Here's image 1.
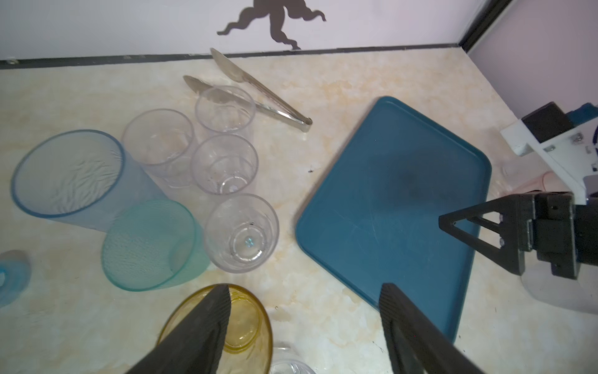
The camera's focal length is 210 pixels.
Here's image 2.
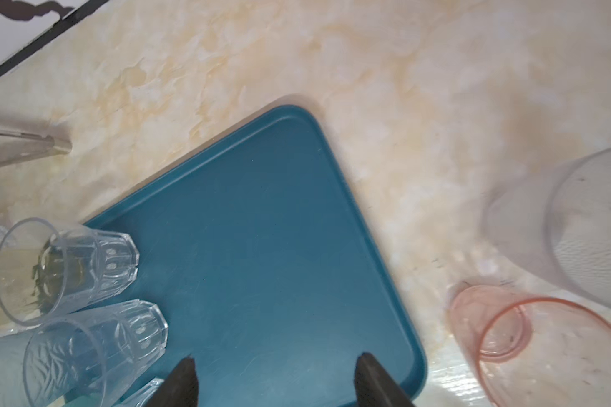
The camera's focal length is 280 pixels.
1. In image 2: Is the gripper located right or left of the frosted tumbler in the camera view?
left
